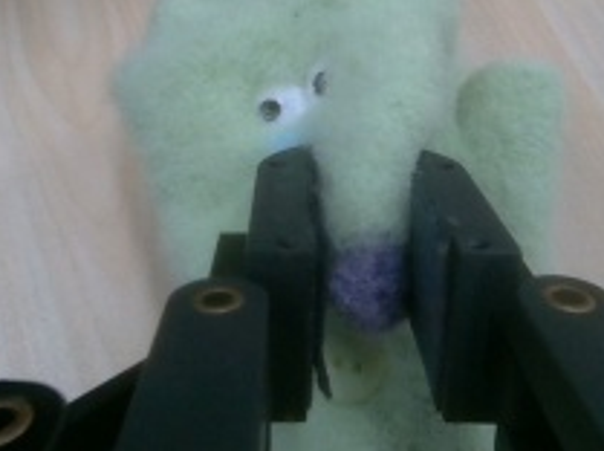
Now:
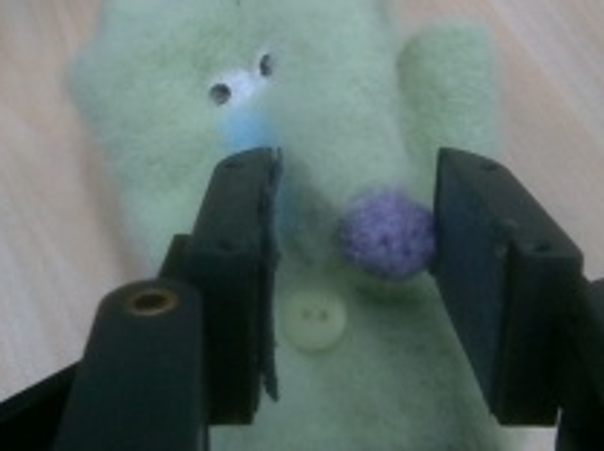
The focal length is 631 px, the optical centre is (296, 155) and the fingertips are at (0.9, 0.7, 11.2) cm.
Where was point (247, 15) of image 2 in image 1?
[304, 29]
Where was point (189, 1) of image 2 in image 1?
[245, 10]
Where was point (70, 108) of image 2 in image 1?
[112, 111]
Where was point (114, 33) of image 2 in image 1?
[164, 38]
